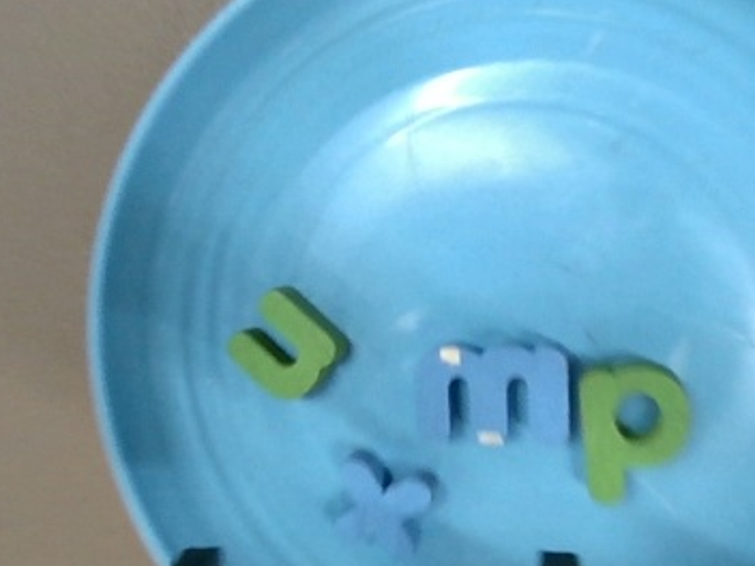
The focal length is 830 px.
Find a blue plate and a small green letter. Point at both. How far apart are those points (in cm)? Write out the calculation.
Blue plate: at (586, 123), depth ≈ 19.0 cm
Small green letter: at (616, 447), depth ≈ 19.4 cm
Gap in the image plane ≈ 7.5 cm
Depth gap = 19.4 - 19.0 = 0.4 cm
Distance = √(gap in the image plane² + depth gap²) = √(7.5² + 0.4²) = 7.5 cm
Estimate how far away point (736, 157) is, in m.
0.181
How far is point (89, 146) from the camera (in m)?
0.222
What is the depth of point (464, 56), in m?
0.189
